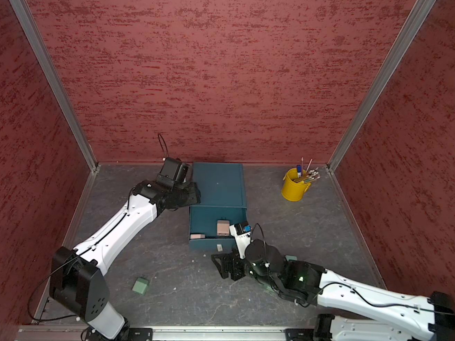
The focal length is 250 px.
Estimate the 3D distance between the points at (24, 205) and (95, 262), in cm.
51.8
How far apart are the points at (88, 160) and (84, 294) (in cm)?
91.9
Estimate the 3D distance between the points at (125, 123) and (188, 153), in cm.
31.8
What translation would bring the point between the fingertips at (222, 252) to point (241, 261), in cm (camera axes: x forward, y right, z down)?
-9.8, 4.1, -0.2
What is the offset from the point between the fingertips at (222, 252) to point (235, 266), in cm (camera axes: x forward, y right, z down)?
-10.3, 2.6, 1.0
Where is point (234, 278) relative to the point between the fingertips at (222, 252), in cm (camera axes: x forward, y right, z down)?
-10.3, 2.4, 4.1
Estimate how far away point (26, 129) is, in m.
0.797
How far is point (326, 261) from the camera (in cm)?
93.1
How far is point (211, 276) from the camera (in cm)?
88.9
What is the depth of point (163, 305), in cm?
82.4
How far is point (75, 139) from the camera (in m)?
1.116
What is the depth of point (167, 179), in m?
0.631
